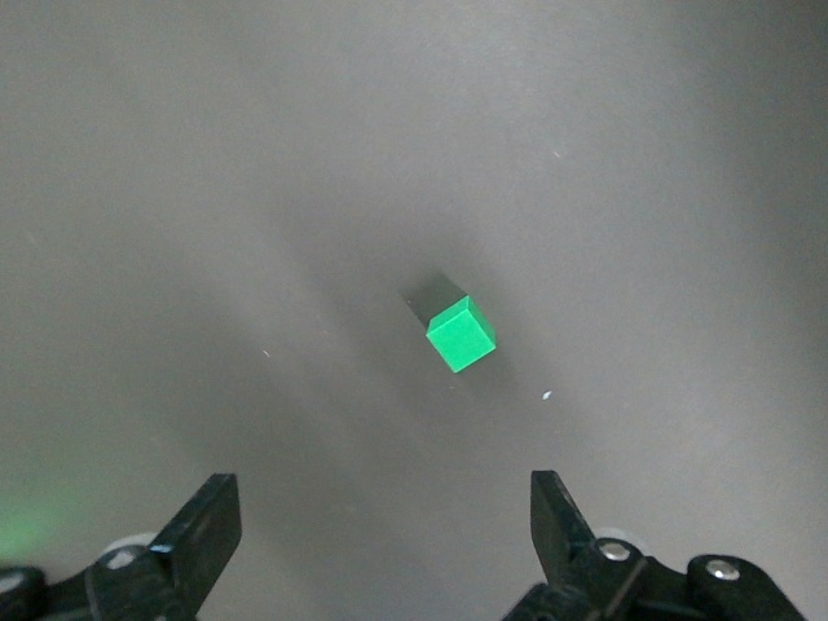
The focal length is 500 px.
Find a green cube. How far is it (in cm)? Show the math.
Pixel: (461, 333)
Endpoints: (445, 310), (478, 359)
Apparent size = √((478 - 445)² + (359 - 310)²) = 59 px
Physical size ≈ 4.2 cm
Depth = focal length × physical size / apparent size = 500 × 4.2 / 59 = 35.6 cm
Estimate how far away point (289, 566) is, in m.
0.470
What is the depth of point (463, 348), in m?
0.362
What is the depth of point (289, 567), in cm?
47.0
